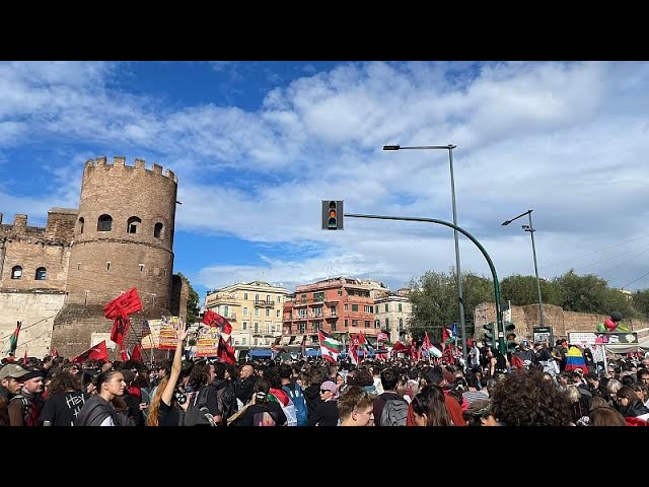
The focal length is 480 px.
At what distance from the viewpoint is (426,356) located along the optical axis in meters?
18.1

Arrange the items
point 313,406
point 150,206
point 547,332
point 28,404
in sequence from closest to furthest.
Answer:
point 28,404, point 313,406, point 547,332, point 150,206

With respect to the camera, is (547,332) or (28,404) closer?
(28,404)

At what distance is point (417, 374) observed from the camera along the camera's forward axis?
33.2 feet

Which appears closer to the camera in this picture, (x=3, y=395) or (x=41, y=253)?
(x=3, y=395)

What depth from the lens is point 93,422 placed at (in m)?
3.62

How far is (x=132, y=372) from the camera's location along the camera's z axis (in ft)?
24.9

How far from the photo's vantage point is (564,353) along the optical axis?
17.5 metres

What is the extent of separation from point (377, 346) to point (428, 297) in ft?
68.1

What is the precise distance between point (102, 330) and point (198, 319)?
97.0ft

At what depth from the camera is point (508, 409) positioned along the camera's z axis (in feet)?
9.22

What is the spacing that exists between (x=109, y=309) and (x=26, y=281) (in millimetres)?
24350

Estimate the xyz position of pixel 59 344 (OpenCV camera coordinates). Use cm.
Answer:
(-1664, 633, 2992)

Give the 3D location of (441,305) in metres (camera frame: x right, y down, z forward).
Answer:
(14.01, 7.46, 57.03)

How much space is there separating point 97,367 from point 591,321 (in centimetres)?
4790

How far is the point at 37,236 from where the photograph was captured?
1382 inches

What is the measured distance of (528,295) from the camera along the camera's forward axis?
215 ft

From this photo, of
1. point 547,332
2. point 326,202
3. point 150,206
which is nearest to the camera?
point 326,202

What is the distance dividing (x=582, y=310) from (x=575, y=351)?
59.5 meters

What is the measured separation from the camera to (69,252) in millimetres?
35344

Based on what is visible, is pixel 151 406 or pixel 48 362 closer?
pixel 151 406

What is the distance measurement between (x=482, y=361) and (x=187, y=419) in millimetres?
14994

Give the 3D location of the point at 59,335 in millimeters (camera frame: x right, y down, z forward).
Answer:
(-16785, 5809, 30188)
